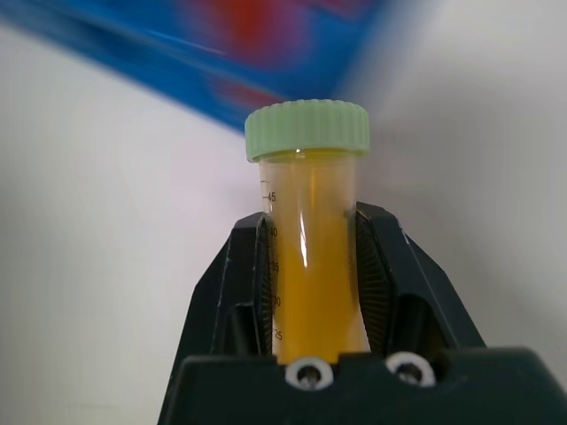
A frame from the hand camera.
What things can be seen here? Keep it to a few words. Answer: Capped tube, black gripper, blurry blue and red object, white surface.
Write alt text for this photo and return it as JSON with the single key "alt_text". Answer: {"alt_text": "A black gripper holding a clear tube of yellow-orange contents with a pale green cap, above a blurry white surface."}
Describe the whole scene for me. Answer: A black gripper holds an upright plastic tube with a ribbed green cap and yellow-orange contents. Behind it, out of focus, are a pale surface and a blue object with red patches.
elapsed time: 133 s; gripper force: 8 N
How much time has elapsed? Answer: The elapsed time is 133 s.
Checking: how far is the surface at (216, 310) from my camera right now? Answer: Roughly 0.064 meters.
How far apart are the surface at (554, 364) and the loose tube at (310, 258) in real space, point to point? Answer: Roughly 0.108 meters.
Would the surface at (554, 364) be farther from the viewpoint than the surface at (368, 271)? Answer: Yep.
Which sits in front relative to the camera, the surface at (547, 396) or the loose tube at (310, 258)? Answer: The surface at (547, 396).
